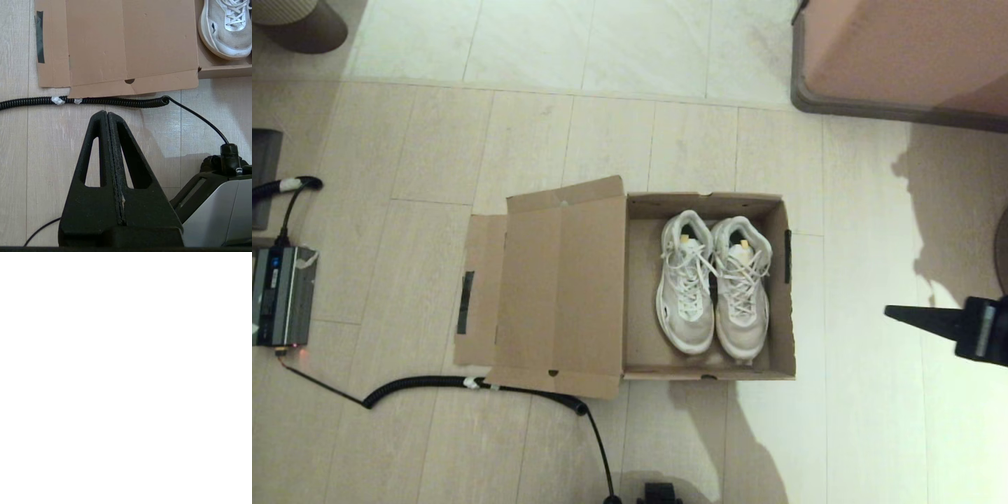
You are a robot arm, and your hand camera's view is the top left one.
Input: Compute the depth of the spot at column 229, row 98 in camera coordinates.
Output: Depth: 0.670 m.
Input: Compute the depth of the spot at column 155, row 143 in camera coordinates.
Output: Depth: 0.633 m.
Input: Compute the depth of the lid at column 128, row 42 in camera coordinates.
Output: Depth: 0.568 m.
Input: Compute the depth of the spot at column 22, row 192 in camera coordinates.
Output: Depth: 0.568 m.
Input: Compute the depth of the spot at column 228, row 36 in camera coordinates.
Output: Depth: 0.609 m.
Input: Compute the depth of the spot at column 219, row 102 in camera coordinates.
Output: Depth: 0.666 m.
